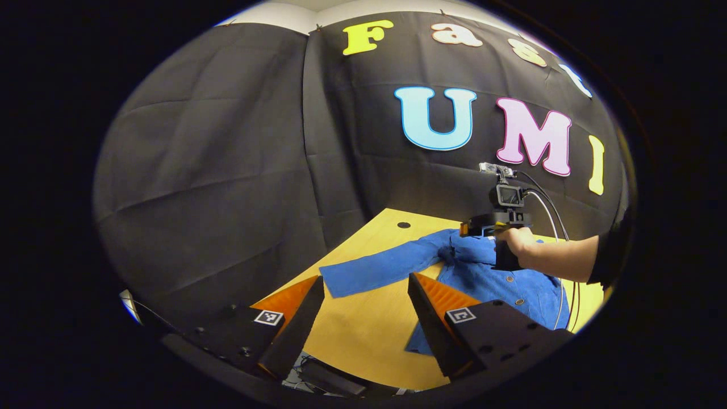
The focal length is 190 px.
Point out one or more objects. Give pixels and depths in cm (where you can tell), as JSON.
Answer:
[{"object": "blue shirt", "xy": [511, 284]}, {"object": "table", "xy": [358, 329], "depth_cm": 27.4}]

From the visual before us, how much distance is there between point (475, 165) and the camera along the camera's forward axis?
2.026ft

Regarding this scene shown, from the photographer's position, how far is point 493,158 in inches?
22.23

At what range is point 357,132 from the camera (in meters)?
0.81

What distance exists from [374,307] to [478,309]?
1.046 feet

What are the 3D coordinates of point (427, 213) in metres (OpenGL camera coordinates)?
(0.309, -0.023, -0.826)

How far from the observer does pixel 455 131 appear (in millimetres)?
593

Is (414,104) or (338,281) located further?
(414,104)

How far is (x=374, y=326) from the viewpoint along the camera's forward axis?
11.11 inches

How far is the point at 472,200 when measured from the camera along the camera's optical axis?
0.68 meters

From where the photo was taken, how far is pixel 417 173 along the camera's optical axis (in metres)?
0.76

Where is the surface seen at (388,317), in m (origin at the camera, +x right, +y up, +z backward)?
(0.052, -0.249, -0.305)

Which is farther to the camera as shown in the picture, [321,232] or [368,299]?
[321,232]

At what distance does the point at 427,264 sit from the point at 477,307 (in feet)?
1.46

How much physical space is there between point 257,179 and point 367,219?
637 millimetres

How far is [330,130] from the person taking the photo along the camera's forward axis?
0.82 meters

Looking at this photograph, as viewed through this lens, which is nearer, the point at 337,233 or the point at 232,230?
the point at 232,230

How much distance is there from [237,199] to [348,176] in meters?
0.55
